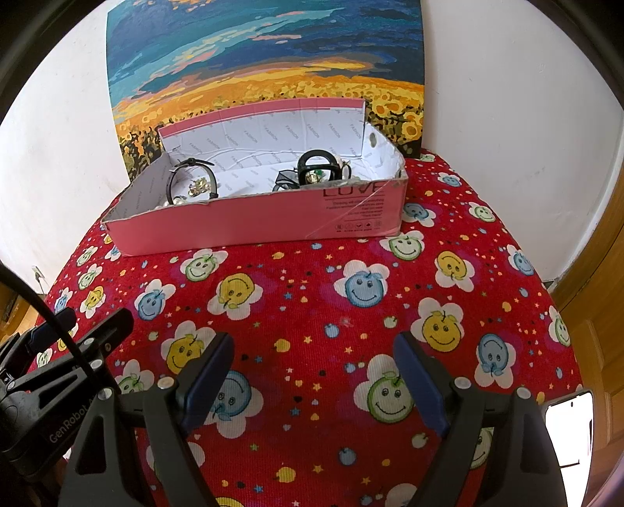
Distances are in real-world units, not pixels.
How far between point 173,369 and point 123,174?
0.472 meters

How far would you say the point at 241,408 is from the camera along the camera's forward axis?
4.21 inches

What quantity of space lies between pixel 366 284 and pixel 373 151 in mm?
181

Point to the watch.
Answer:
[191,178]

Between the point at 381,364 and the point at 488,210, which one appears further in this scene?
the point at 488,210

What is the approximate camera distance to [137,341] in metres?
0.134

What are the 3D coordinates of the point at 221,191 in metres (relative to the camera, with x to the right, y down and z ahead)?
(-0.106, -0.091, 0.253)

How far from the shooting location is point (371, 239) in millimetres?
187

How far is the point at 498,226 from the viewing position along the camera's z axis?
193 mm

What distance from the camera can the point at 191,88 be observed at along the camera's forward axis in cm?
23.3

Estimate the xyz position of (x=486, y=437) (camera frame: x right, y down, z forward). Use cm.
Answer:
(9.4, 9.1, 7.9)

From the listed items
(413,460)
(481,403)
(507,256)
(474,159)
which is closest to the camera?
(481,403)

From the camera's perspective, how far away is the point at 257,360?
0.417ft

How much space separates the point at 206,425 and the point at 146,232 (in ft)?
0.533

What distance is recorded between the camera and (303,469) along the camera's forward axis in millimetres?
84

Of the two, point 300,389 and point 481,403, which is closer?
point 481,403

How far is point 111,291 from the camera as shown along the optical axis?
0.545ft

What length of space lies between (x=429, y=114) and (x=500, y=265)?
29.0cm
